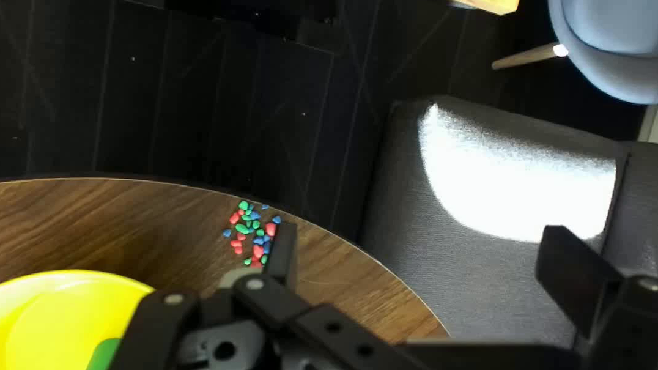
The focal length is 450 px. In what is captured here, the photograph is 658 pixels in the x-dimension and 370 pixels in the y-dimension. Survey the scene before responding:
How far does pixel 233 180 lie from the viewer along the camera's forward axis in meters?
1.24

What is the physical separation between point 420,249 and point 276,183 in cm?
43.4

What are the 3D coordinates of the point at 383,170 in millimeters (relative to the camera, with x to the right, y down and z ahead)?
(147, -40, 1218)

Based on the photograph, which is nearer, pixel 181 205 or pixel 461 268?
pixel 181 205

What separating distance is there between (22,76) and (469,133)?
1.09 metres

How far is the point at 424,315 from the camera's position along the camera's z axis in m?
0.41

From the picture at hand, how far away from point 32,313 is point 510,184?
106.1cm

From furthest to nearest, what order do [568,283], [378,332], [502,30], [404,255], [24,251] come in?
[502,30] > [404,255] > [378,332] > [24,251] > [568,283]

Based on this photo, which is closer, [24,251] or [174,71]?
[24,251]

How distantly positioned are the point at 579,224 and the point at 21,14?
4.888ft

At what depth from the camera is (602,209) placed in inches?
47.33

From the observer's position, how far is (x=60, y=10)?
3.526 feet

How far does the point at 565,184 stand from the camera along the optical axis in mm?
1161

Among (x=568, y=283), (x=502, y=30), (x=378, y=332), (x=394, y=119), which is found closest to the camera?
(x=568, y=283)

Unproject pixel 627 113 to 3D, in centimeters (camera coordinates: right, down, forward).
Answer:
(97.6, -23.4, 146.8)

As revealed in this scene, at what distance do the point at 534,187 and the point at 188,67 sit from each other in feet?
3.09

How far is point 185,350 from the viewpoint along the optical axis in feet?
0.32

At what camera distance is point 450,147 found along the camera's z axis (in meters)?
1.09

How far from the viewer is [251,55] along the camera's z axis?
1183 millimetres

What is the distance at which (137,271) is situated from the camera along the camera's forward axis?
0.34m

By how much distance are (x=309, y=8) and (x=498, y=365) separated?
113.8 cm

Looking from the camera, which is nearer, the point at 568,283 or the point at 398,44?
the point at 568,283

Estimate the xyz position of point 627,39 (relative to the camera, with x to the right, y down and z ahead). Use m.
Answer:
(0.623, -0.304, 0.940)
